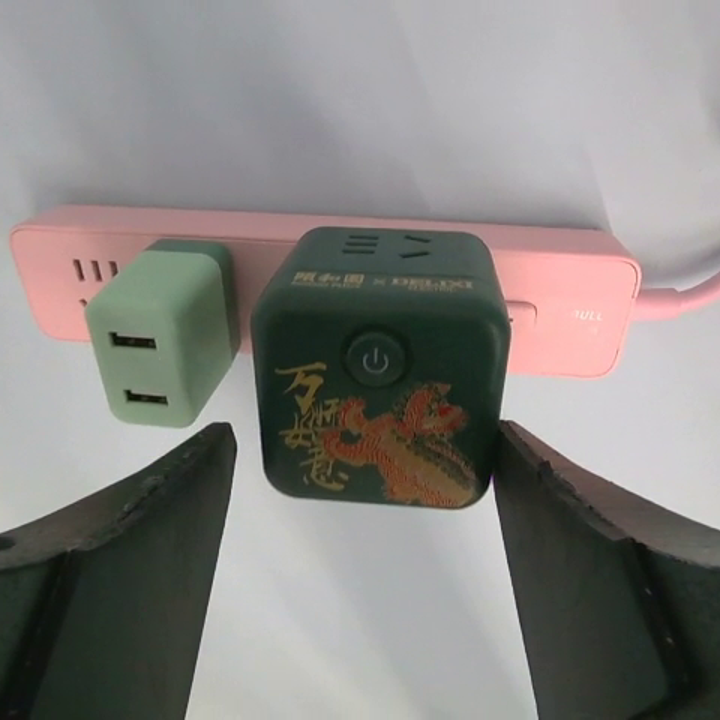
> If a second camera were placed far out along the first camera's view direction, facing back at it, which object would it see as more distant, the pink plastic power strip or the dark green cube-shaped plug?
the dark green cube-shaped plug
> If both were identical tools, which would look smaller to this wrist camera, the pink plastic power strip or the dark green cube-shaped plug?
the pink plastic power strip
> If a sheet slid horizontally across the camera's lens and covered the dark green cube-shaped plug before the pink plastic power strip, which side did it come in from, left or right?
left
> Using column numbers that increase to the right, is the column of the pink plastic power strip the smaller number compared with the dark green cube-shaped plug?
no
